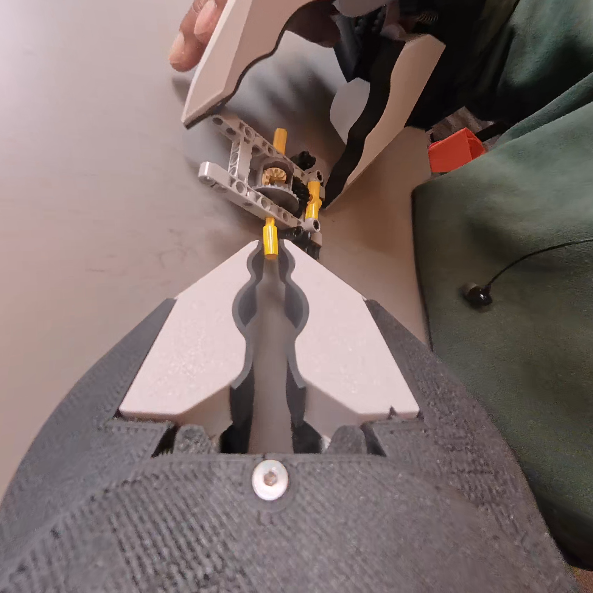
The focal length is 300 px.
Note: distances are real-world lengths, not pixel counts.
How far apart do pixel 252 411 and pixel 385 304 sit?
133 mm

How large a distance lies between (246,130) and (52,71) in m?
0.08

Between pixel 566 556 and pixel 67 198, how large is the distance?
1.191 feet

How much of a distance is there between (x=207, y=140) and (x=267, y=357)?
0.394 ft

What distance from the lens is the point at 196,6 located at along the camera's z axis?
127 millimetres

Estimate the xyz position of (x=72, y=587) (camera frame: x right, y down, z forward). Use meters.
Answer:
(-0.029, 0.038, 0.040)

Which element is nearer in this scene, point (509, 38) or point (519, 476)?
point (519, 476)

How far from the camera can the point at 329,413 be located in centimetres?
7.1

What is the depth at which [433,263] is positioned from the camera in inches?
10.40

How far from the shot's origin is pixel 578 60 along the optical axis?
10.40 inches

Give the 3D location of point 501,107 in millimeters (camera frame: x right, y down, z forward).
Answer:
(219, -205, 333)

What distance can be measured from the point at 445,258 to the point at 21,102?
0.908ft

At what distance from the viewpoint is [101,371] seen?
0.232ft

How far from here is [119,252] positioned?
119 millimetres

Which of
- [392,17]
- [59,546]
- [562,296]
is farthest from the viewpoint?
[562,296]

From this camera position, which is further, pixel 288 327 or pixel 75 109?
pixel 288 327

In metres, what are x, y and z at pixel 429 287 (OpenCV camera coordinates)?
(0.108, -0.009, 0.264)

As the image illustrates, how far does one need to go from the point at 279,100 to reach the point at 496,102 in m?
0.27

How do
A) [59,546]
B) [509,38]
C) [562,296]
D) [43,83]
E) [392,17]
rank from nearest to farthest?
[59,546]
[43,83]
[392,17]
[562,296]
[509,38]

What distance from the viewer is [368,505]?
51mm

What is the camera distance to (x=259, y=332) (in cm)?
15.8

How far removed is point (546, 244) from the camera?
218mm

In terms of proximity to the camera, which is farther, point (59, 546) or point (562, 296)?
point (562, 296)
